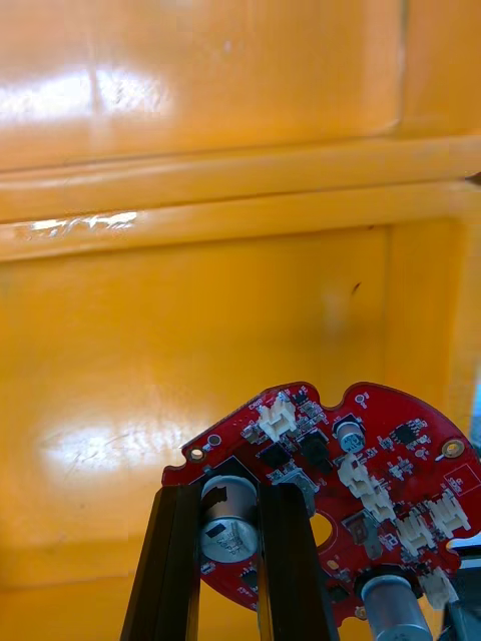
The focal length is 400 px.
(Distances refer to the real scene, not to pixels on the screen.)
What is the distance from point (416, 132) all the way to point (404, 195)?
0.06m

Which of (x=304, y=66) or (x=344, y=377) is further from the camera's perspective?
(x=344, y=377)

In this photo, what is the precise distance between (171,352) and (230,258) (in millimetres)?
68

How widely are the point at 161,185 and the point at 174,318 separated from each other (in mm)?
101

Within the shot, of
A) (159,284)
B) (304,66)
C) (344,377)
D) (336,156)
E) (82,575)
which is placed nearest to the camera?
(336,156)

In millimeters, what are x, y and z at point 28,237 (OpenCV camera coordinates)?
(-78, -28, 152)

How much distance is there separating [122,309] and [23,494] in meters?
0.16

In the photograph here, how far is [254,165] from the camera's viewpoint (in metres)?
0.15

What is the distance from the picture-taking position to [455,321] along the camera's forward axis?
6.95 inches

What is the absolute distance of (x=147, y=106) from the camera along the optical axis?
195mm

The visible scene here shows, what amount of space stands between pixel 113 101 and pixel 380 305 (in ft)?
0.61

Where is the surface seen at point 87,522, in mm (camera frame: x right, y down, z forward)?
(-106, 156, 288)

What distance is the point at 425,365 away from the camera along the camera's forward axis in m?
0.21

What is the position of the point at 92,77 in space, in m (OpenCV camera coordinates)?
(-0.067, -0.113, 0.189)

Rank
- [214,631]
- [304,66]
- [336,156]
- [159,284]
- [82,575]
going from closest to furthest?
[336,156], [304,66], [159,284], [214,631], [82,575]

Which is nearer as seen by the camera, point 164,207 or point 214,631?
point 164,207

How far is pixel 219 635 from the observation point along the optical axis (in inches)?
10.85

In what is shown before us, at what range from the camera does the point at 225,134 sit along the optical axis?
0.660ft

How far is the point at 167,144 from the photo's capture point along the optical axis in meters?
0.20

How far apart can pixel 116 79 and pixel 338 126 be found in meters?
0.11

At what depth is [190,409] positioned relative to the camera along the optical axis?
0.26 m

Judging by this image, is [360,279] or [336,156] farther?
[360,279]

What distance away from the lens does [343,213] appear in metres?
0.15
